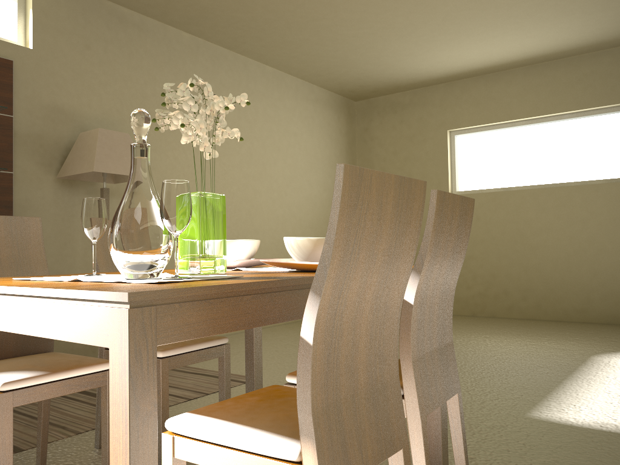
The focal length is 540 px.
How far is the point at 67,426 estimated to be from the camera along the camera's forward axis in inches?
105

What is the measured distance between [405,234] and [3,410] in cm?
134

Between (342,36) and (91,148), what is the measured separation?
2.78 m

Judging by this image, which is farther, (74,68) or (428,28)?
(428,28)

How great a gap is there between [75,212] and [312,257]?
318 cm

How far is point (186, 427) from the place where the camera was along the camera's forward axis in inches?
47.4

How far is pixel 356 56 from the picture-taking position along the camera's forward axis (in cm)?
593

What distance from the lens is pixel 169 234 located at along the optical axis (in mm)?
1328

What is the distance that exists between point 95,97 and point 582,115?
5127 mm

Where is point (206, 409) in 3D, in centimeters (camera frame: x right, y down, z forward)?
(-25, 43, 130)

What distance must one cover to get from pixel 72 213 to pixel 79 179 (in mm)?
272

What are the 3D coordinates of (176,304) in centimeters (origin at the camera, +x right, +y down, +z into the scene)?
(-25, 14, 102)

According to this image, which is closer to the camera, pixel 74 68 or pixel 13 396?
pixel 13 396

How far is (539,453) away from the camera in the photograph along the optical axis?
7.30 ft

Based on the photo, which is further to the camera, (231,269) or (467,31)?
(467,31)

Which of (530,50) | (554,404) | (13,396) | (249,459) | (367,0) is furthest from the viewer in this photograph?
(530,50)

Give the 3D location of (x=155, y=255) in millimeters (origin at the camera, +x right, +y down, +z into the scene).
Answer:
(-372, 56, 1290)

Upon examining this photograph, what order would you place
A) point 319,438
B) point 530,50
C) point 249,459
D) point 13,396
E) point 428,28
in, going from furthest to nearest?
point 530,50 > point 428,28 > point 13,396 > point 249,459 > point 319,438

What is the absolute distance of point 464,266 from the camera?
676 centimetres

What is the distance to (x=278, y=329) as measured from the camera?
5875mm

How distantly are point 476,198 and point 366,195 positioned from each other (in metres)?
5.97

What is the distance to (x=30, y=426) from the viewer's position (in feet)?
8.80

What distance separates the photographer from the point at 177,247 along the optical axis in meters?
1.28
